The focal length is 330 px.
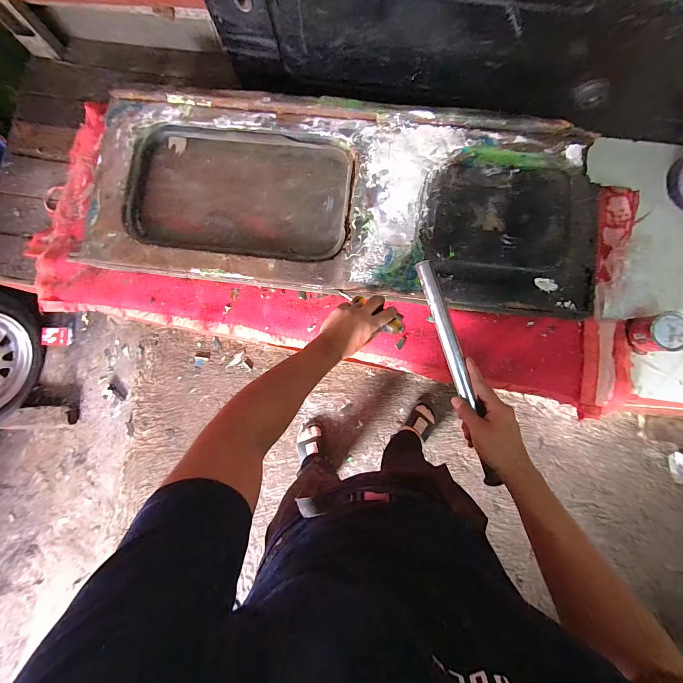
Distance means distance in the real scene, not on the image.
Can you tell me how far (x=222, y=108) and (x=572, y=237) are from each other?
0.740 meters

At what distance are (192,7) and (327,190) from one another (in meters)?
0.473

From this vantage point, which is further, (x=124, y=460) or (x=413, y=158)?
(x=124, y=460)

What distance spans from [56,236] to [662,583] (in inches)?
85.58

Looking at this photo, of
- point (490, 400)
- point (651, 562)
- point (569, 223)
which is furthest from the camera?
point (651, 562)

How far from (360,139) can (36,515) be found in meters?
1.949

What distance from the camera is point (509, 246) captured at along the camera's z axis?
634 millimetres

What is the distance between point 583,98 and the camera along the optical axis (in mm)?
619

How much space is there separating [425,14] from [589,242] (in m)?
0.502

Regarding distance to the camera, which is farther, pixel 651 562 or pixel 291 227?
pixel 651 562

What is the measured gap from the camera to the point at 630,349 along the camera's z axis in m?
0.666

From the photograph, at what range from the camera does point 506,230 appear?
64.2 cm

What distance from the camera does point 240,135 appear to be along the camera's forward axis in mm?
665

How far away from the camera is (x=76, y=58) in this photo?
0.749 m

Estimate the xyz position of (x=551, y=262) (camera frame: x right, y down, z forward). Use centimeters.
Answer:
(39.9, -15.2, 63.3)

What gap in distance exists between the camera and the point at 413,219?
647 mm

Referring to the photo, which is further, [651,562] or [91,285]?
[651,562]

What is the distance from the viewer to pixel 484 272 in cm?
63.7

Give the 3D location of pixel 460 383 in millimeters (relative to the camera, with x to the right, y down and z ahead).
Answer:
(174, 60, 496)

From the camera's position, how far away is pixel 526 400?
1.314 m

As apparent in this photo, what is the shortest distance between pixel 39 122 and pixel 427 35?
0.872m

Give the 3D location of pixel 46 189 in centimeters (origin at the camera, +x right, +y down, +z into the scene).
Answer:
(-67.9, -35.0, 74.8)

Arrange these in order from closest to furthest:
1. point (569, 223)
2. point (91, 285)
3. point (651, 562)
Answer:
point (569, 223) → point (91, 285) → point (651, 562)
